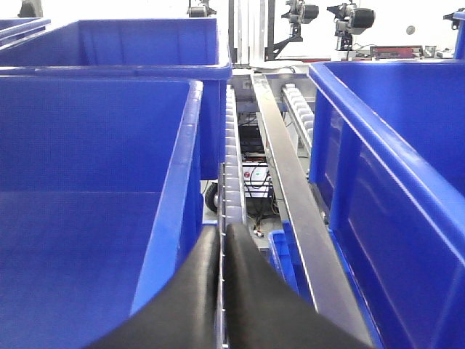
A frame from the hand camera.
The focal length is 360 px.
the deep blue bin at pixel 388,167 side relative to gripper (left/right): Right
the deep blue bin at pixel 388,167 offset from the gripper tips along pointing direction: 12.1 centimeters
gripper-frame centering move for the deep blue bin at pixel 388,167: 11.3 centimeters to the right; 2.3 centimeters down
